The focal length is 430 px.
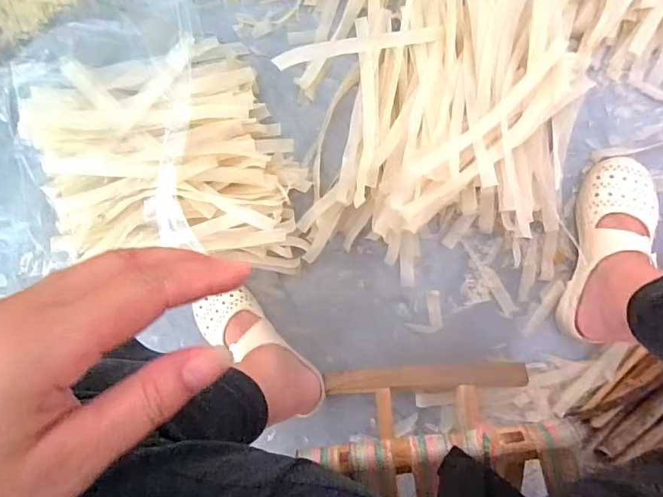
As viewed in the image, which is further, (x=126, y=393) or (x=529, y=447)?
(x=529, y=447)

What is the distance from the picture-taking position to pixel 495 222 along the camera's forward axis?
603 mm

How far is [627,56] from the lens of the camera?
1.941 feet

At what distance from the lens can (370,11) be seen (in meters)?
0.590

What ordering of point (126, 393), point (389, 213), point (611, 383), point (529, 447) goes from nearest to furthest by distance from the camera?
point (126, 393) → point (529, 447) → point (389, 213) → point (611, 383)

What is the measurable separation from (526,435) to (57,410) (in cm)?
41.2

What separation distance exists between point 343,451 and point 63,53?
1.974 feet

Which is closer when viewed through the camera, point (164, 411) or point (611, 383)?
point (164, 411)

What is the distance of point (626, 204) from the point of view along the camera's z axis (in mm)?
566

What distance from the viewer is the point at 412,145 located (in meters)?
0.516

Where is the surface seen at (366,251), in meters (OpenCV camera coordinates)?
(0.049, 0.004, 0.621)

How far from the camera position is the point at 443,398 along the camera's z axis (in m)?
0.614

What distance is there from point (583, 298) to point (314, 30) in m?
0.513

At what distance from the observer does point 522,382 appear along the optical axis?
1.900 ft

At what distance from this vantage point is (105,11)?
624mm

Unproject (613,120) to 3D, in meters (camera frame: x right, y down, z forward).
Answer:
(0.384, -0.176, 0.608)

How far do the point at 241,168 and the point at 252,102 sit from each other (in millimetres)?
97

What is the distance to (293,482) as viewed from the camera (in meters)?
0.327

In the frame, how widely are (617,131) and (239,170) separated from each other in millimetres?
518

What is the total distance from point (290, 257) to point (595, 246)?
39.0cm

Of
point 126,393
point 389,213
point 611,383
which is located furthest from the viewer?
point 611,383

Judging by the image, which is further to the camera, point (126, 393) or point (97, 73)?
point (97, 73)

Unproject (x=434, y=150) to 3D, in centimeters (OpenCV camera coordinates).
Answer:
(12.3, -11.8, 52.0)
